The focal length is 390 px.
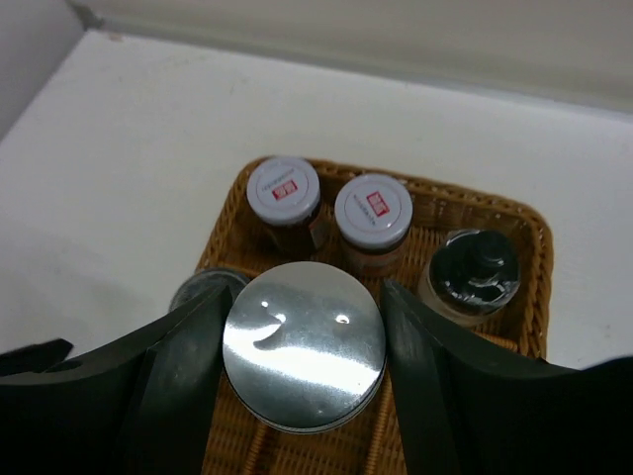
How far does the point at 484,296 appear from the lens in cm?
25.4

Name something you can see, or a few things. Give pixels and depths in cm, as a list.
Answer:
- silver-topped cylinder (304, 341): 13.3 cm
- wicker tray (526, 212): 33.5 cm

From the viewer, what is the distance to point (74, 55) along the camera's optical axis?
59.3cm

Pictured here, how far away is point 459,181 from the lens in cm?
42.3

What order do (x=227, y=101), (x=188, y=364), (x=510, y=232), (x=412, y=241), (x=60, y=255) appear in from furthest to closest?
1. (x=227, y=101)
2. (x=60, y=255)
3. (x=412, y=241)
4. (x=510, y=232)
5. (x=188, y=364)

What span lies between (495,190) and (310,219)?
0.215m

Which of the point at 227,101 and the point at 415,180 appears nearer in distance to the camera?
the point at 415,180

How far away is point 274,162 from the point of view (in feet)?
1.100

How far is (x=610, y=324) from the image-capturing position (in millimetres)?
348

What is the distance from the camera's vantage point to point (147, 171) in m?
0.483

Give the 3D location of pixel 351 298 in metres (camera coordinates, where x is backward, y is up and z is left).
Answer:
(-0.137, -0.020, -0.012)

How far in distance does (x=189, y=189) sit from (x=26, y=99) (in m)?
0.349

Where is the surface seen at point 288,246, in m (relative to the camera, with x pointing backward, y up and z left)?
(-0.375, -0.006, 0.029)

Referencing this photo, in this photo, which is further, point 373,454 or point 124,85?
point 124,85

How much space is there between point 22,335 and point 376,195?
0.405 metres

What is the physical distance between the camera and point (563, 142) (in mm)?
428

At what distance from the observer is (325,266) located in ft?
0.467

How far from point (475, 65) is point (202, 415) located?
0.509m
